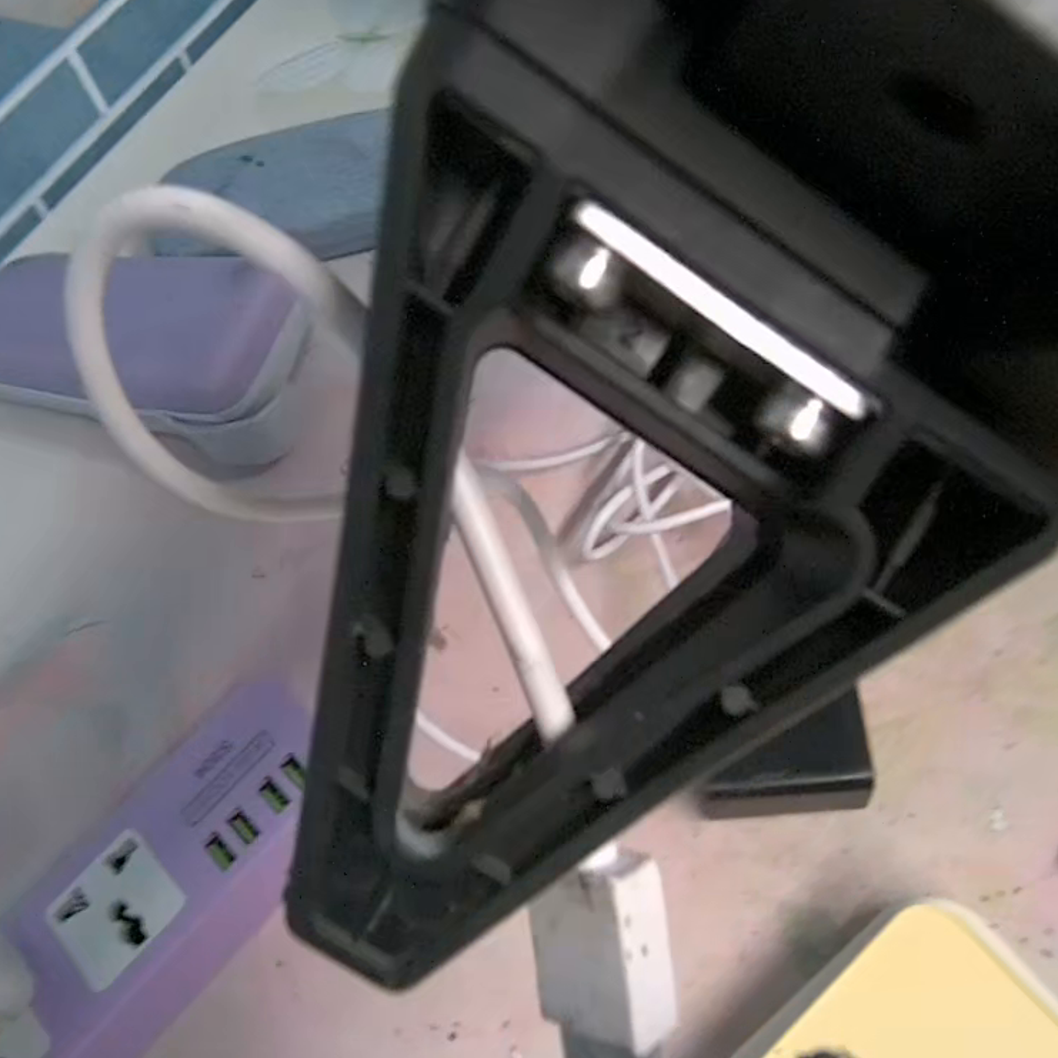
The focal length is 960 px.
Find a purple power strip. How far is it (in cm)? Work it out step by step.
Pixel: (177, 808)
Opposite edges: (33, 884), (177, 1016)
Apparent size = sqrt((177 - 33)^2 + (1016 - 884)^2) = 195 px
Actual size: about 5.9 cm
Distance from the camera = focal length * actual size / apparent size = 960 * 5.9 / 195 = 29.0 cm
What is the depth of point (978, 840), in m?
0.29
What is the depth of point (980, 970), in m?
0.25
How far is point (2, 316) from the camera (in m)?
0.41
